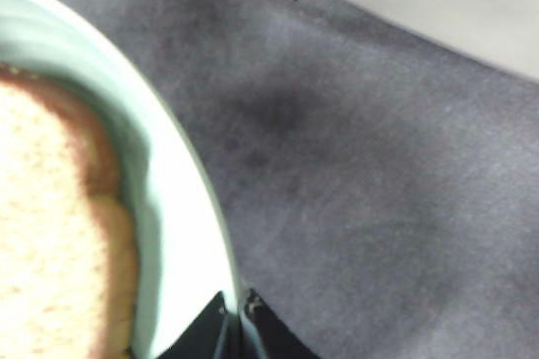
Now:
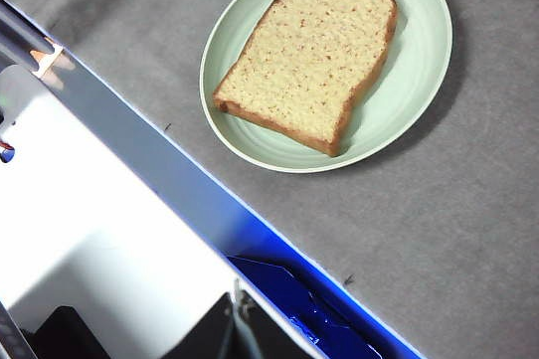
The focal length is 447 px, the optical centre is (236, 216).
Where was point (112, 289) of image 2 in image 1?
out of view
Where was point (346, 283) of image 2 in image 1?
out of view
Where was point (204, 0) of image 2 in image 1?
hidden
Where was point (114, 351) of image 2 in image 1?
out of view
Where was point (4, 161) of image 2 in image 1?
out of view
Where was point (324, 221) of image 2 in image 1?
out of view
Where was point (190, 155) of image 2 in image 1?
out of view
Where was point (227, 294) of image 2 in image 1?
on the gripper
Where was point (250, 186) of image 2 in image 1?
out of view
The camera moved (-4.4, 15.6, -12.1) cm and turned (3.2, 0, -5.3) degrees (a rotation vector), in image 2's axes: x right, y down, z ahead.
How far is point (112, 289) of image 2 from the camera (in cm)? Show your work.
Same point in image 1: out of view, so can't triangulate
Depth by eye ≈ 39.6 cm
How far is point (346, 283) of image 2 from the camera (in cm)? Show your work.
Same point in image 1: out of view, so can't triangulate
Depth by eye ≈ 32.5 cm
